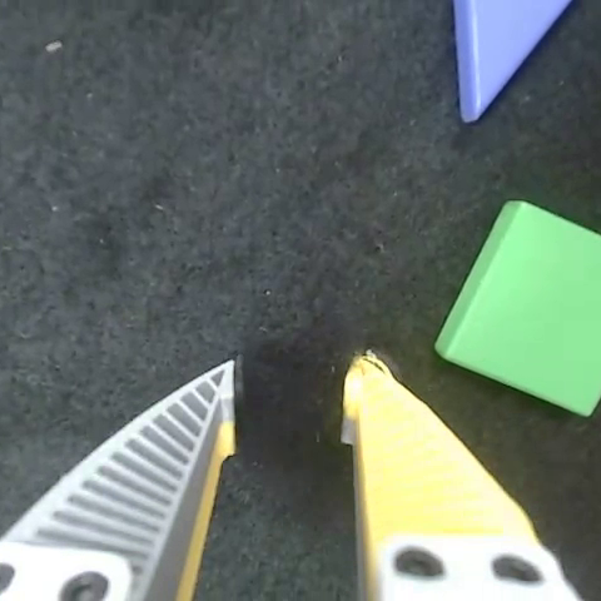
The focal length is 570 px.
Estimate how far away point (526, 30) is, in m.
0.119
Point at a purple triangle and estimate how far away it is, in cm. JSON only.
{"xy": [502, 43], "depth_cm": 11.9}
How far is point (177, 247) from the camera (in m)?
0.137
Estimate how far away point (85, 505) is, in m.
0.090
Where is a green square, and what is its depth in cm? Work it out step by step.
Position in the image: (552, 307)
Opposite edges: (517, 389), (588, 229)
Span in pixels = √((588 − 517)² + (389 − 229)²) = 175 px
Real span ≈ 3.9 cm
Depth = focal length × real span / span in pixels = 570 × 3.9 / 175 = 12.7 cm
